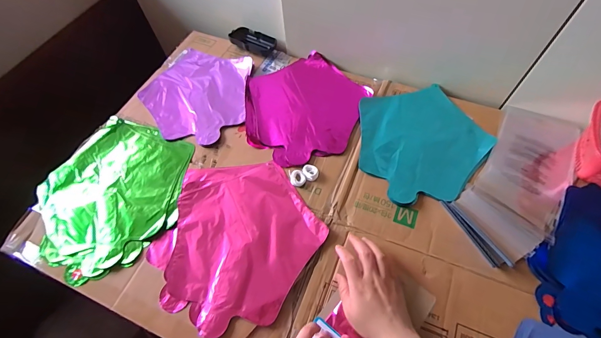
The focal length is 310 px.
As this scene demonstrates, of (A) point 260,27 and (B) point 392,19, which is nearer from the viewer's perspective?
(B) point 392,19

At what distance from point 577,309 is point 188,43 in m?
0.875

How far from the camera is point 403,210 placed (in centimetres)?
50.7

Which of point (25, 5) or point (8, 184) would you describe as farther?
point (25, 5)

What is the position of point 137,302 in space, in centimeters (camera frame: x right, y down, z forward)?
(-24.2, 19.9, 46.6)

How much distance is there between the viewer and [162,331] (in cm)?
44.6

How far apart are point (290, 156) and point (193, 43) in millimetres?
414

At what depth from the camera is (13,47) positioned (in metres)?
0.937

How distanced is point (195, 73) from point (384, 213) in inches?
19.66

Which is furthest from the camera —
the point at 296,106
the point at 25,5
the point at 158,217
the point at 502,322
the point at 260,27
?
the point at 25,5

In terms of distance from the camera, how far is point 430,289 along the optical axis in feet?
1.470

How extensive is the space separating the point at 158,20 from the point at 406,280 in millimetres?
973

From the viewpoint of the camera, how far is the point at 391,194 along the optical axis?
0.517 metres

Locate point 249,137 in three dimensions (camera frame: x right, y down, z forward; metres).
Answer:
(-0.097, -0.058, 0.590)

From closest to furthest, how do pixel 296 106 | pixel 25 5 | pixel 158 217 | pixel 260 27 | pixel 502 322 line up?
pixel 502 322, pixel 158 217, pixel 296 106, pixel 260 27, pixel 25 5

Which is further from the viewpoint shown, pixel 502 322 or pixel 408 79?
pixel 408 79

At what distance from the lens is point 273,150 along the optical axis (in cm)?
57.7

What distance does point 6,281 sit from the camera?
828 mm

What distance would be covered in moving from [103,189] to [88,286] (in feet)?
0.524

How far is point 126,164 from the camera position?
56.7cm

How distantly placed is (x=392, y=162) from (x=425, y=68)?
0.255m

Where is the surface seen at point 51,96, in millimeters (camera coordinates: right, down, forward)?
(-635, -185, 800)

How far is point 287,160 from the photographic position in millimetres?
564
